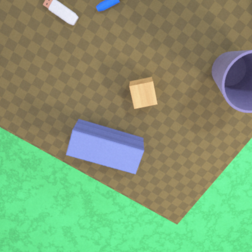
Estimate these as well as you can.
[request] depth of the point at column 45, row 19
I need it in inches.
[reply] 15.7 inches.
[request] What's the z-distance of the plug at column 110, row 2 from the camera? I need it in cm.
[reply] 37.9 centimeters.
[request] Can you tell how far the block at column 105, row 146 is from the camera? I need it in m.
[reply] 0.409 meters.
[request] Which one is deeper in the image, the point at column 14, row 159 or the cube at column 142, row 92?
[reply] The point at column 14, row 159.
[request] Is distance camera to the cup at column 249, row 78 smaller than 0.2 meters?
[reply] No.
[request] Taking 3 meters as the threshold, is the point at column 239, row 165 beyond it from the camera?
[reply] No.
